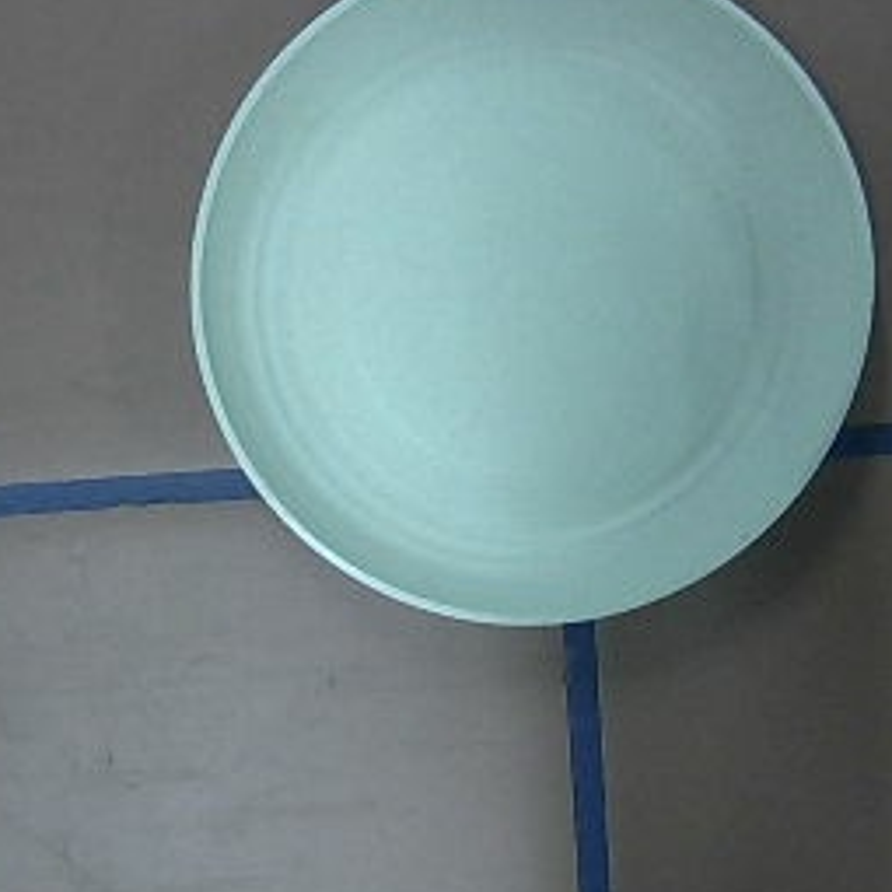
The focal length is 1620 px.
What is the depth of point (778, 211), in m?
0.48
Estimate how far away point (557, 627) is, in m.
0.51
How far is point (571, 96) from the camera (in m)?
0.49
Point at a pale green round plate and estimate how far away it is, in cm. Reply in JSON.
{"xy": [533, 229], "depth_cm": 49.5}
